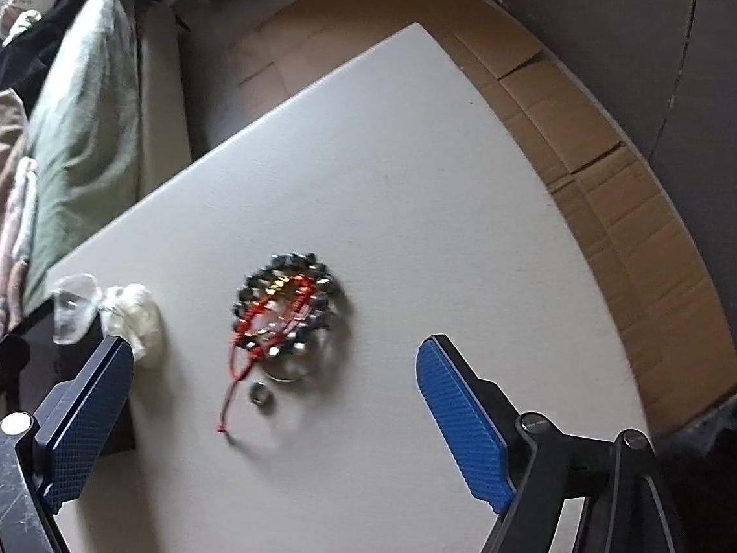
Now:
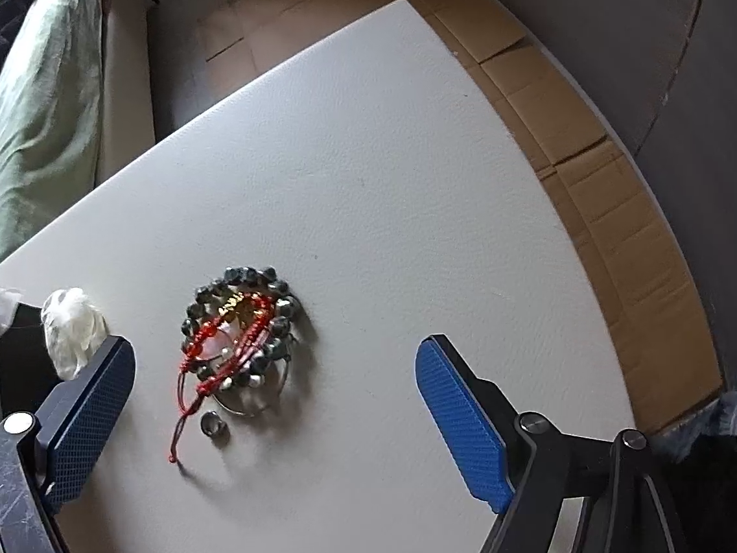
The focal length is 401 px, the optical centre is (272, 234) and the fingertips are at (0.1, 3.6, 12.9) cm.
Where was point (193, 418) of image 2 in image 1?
[242, 386]
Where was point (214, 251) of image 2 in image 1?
[261, 244]
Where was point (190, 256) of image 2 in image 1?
[240, 249]
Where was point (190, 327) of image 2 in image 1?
[241, 308]
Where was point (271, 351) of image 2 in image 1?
[312, 321]
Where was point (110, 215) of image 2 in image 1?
[161, 219]
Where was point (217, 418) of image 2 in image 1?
[263, 387]
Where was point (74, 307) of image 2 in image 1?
[135, 299]
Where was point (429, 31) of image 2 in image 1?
[441, 52]
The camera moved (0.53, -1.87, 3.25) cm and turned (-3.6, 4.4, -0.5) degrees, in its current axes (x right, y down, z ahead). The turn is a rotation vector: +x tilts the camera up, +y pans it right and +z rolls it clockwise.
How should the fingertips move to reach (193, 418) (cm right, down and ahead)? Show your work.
Match in image 1: (242, 386)
Lens distortion: too large to triangulate
Depth by eye: about 18.5 cm
Right of the camera: about -4.0 cm
Down from the camera: about 9.3 cm
From the fingertips = (right, down, depth) - fingertips = (-4.0, 9.3, 18.5) - (0.1, 3.6, 12.9) = (-4.1, 5.7, 5.6) cm
Would closing now pinch that exact spot? no
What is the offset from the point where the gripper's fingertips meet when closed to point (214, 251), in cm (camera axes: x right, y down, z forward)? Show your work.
Match in image 1: (261, 244)
Lens distortion: small
Corrected for the turn = (261, 244) rotated by (3.6, -4.4, 0.5) degrees = (230, 219)
Disparity in y = 219 - 251 = -32 px
Pixels from centre = 219 - 234 = -15 px
Depth = (focal length * move down - pixels from centre * move ahead) / disparity = (401 * (-1.87) - (-15) * 3.25) / (-32) = (-749.87 - (-48.75)) / (-32) = -701.12 / (-32) = 21.9 cm
Right of the camera = (x - centre x) * depth / focal length = (214 - 272) * 21.9 / 401 = -3.2 cm
Down from the camera = (y - centre y) * depth / focal length = (251 - 234) * 21.9 / 401 = 0.9 cm
From the fingertips = (right, down, depth) - fingertips = (-3.2, 0.9, 21.9) - (0.1, 3.6, 12.9) = (-3.3, -2.7, 9.0) cm
Would closing now pinch that exact spot? no
